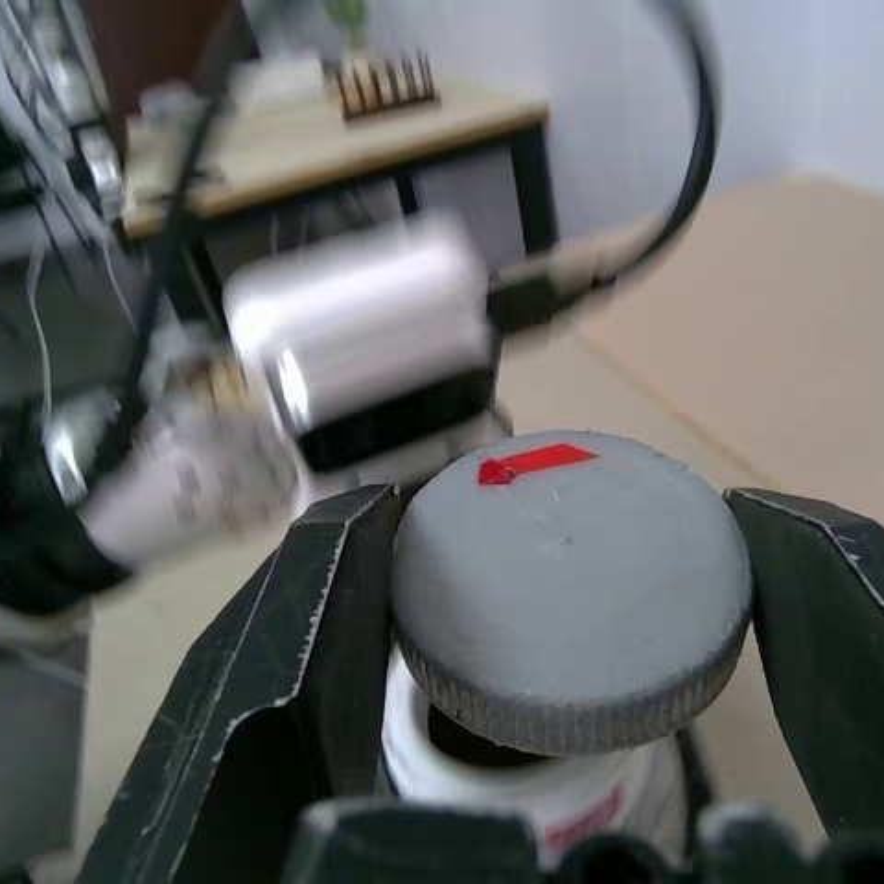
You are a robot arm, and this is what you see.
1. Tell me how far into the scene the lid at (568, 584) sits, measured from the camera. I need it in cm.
That's 8.7cm.
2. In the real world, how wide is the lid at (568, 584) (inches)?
Best guess: 1.7in.
